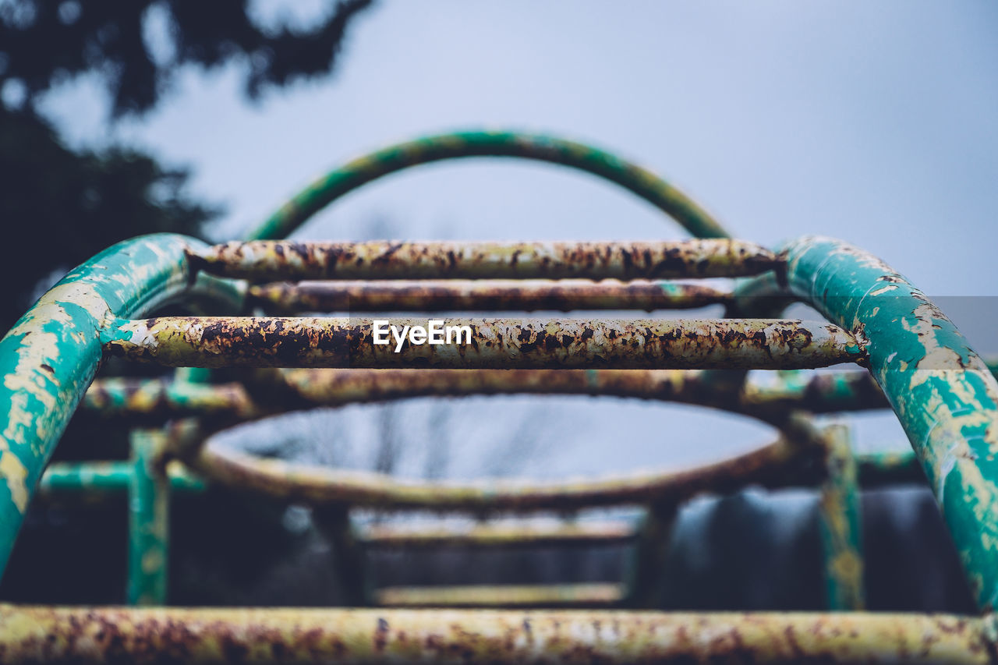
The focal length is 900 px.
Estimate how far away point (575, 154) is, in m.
0.833
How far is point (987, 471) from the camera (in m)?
0.416
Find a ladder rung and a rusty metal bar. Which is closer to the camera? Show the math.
Ladder rung: pixel (486, 295), depth ≈ 69.5 cm
Rusty metal bar: pixel (481, 341), depth ≈ 47.6 cm
Comparison: 47.6 < 69.5
Closer to the camera: rusty metal bar
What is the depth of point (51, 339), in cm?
45.2
